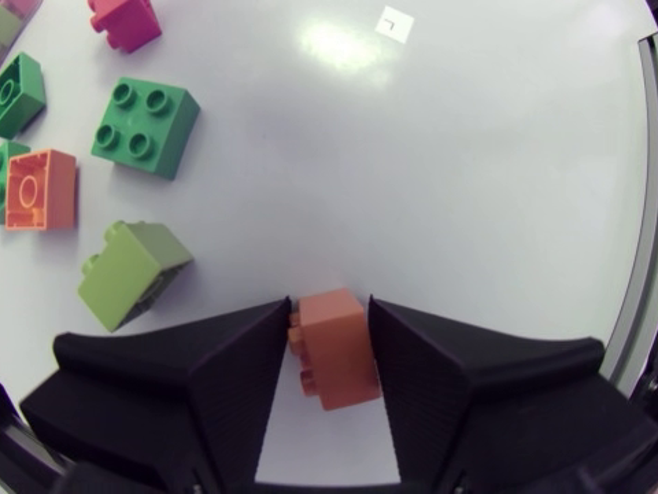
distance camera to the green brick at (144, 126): 88 mm
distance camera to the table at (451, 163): 120 mm
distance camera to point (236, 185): 111 mm
